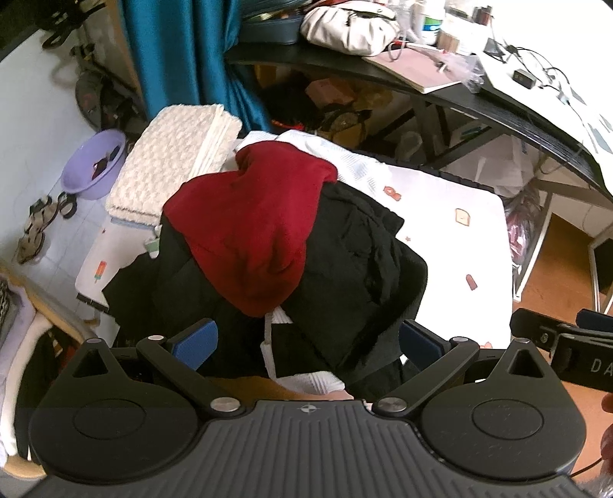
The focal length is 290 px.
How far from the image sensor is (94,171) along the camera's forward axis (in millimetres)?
1208

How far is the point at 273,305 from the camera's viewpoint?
41.7 cm

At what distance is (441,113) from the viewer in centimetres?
89.8

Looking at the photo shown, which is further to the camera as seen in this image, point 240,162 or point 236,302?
point 240,162

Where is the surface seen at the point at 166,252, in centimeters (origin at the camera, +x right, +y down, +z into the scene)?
(-25.3, -0.5, 47.0)

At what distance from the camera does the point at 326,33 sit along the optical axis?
0.47m

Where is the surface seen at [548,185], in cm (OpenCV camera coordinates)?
(99.0, -29.1, 85.2)

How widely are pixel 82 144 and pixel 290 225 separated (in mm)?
1470

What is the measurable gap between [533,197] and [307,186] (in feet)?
3.45

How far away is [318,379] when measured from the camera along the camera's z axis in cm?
38.5

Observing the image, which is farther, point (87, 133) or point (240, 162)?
point (87, 133)

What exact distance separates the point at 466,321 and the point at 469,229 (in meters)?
0.21

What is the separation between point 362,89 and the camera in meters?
0.90

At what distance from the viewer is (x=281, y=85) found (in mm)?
829

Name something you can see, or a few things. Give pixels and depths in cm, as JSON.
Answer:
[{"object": "dark red garment", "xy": [252, 226], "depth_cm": 38.9}, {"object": "white printed cloth", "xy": [459, 245], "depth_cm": 55.6}, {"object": "folded cream towel", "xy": [172, 153], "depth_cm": 53.5}, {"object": "purple basin", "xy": [91, 164], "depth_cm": 118.7}, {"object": "crumpled black garment", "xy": [360, 268], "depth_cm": 44.0}, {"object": "white garment", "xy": [306, 379], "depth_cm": 38.4}]

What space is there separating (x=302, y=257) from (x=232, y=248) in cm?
10.2

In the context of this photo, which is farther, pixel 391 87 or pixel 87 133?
pixel 87 133

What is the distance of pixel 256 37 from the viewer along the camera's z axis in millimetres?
525
